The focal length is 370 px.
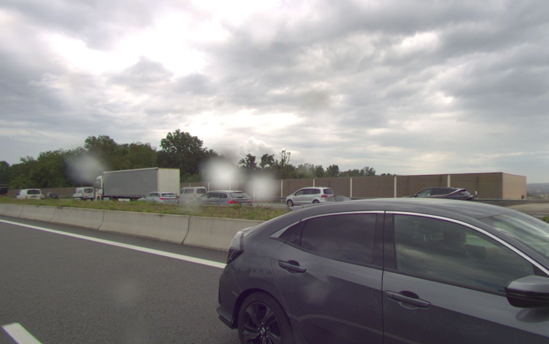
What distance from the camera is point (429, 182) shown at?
1286 inches

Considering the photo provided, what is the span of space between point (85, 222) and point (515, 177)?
29.8 meters

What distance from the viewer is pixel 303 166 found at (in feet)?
208

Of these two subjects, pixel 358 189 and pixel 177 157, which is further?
pixel 177 157

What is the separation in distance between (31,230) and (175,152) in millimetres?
57231

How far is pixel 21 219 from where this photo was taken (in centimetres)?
2240

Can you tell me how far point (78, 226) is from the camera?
16.0m

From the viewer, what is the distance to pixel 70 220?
17.0 m

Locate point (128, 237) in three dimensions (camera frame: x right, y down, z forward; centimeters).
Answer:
(-492, 216, 1248)

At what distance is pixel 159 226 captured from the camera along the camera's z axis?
11681 mm

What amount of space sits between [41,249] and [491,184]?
1211 inches

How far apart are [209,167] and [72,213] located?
2135 inches

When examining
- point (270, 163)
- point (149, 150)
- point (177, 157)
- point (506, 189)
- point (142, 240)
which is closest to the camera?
point (142, 240)

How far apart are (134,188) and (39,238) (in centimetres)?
3007

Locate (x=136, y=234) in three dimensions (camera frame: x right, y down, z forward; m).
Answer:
(-4.63, 2.04, 12.41)

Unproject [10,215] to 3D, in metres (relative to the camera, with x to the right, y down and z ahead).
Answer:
(-17.16, 2.76, 24.41)

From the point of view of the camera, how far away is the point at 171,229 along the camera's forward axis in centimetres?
1114

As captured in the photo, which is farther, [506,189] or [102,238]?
[506,189]

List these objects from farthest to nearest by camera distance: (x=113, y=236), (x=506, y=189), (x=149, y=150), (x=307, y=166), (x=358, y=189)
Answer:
1. (x=149, y=150)
2. (x=307, y=166)
3. (x=358, y=189)
4. (x=506, y=189)
5. (x=113, y=236)

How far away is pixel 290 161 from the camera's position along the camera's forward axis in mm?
54955

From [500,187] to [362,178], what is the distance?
12615mm

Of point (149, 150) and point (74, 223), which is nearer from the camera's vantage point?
point (74, 223)

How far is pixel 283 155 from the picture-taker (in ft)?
178
